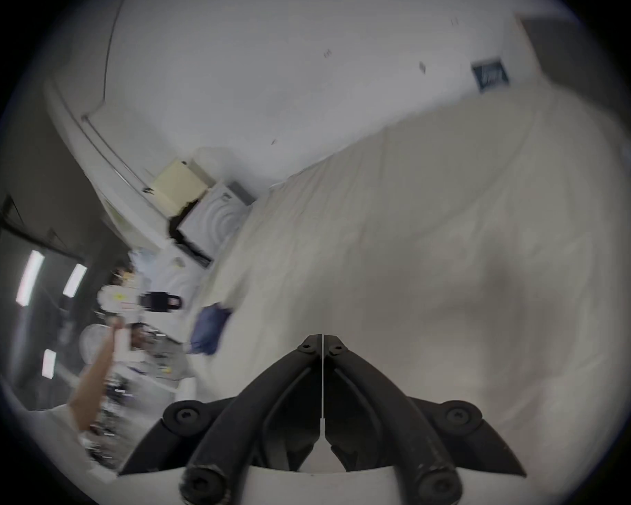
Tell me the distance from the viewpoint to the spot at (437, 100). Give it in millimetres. 595
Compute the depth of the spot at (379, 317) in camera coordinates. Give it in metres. 0.274
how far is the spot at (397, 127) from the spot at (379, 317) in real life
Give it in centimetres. 81.3
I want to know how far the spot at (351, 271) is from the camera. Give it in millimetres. 367
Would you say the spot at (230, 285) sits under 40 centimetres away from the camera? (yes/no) no
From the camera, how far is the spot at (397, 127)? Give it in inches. 27.4
